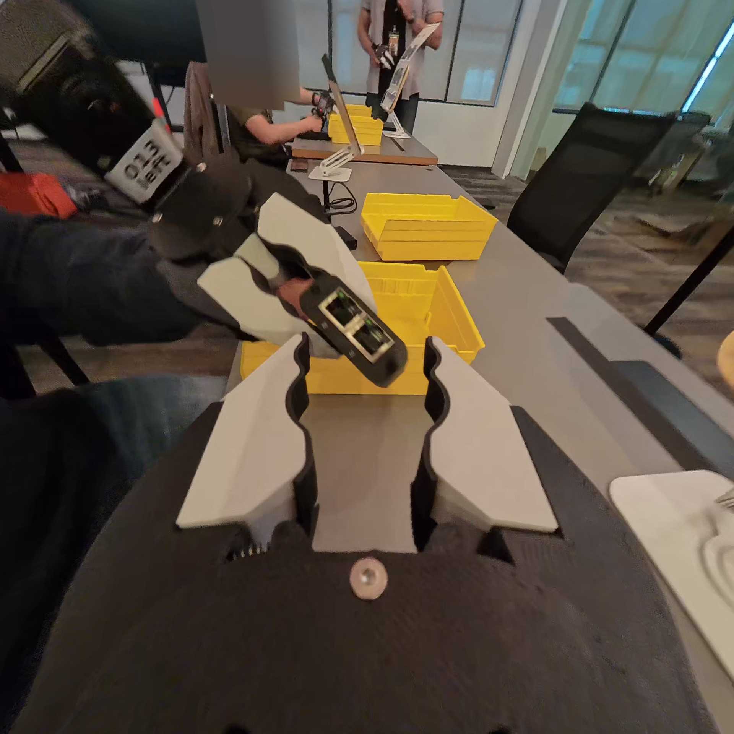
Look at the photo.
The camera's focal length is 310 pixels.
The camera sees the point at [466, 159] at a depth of 463.0 centimetres.
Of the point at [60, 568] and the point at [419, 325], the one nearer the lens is the point at [60, 568].
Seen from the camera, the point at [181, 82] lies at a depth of 271.7 centimetres.
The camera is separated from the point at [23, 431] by 26.5 centimetres.
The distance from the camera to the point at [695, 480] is 37.0 centimetres.
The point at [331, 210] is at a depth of 101.5 centimetres.
